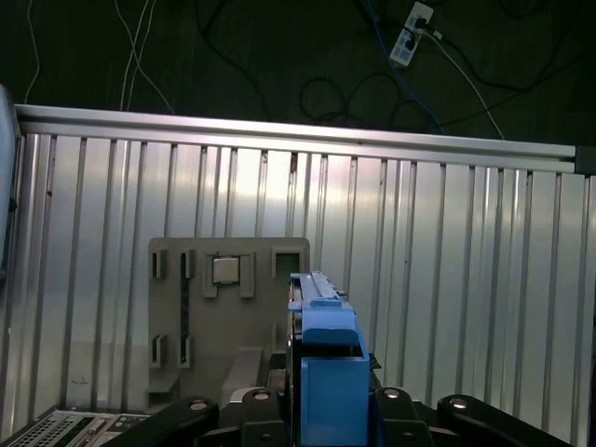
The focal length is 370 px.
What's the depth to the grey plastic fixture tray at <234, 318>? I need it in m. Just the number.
0.476

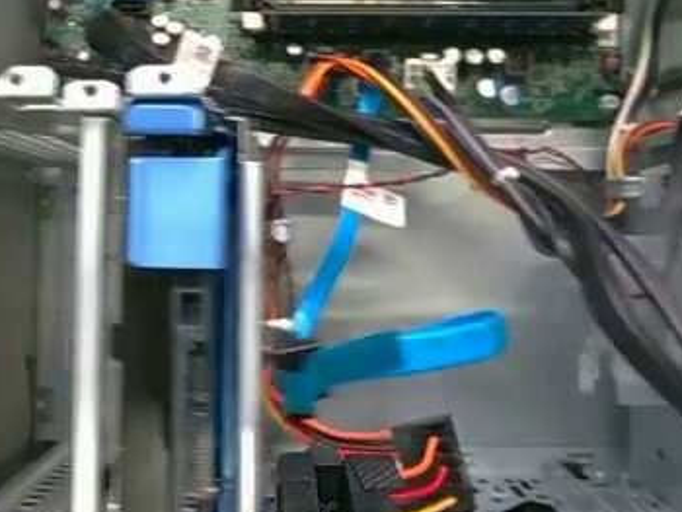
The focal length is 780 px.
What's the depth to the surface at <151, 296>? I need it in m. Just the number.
0.186

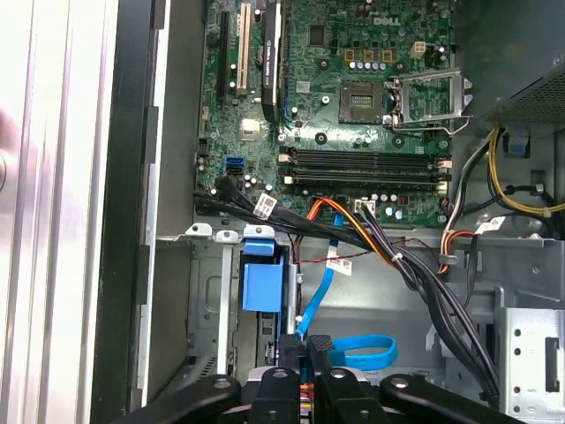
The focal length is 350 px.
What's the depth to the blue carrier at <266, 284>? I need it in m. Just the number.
0.196

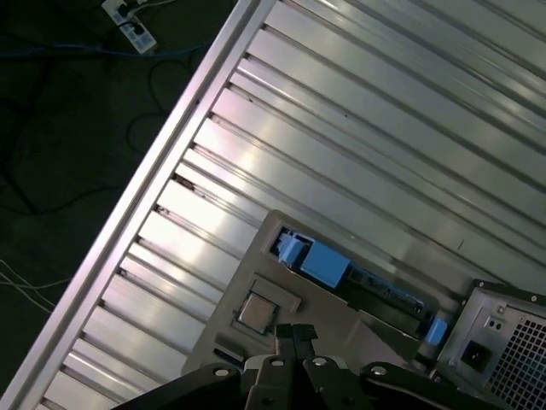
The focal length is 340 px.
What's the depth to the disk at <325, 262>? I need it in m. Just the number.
0.218

